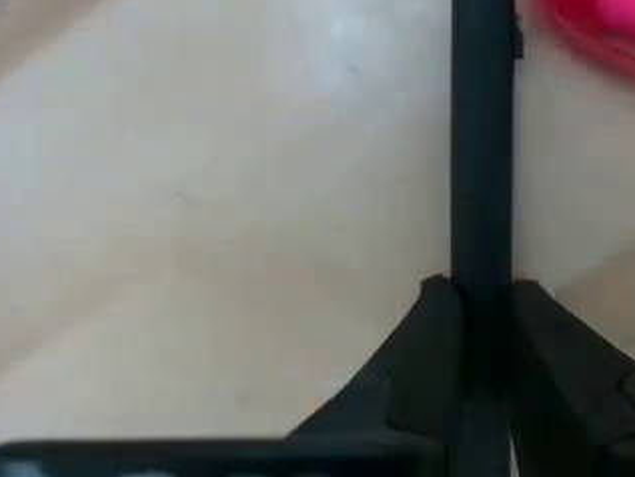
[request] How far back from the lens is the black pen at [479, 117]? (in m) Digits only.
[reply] 0.10
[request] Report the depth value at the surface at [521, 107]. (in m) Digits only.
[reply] 0.10
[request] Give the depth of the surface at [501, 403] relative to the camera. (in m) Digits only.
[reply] 0.10
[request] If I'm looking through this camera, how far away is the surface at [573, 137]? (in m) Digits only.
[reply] 0.10
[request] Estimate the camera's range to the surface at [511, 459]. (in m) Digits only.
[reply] 0.10
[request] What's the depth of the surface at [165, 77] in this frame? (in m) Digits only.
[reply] 0.12
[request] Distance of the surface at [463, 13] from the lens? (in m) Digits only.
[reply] 0.09
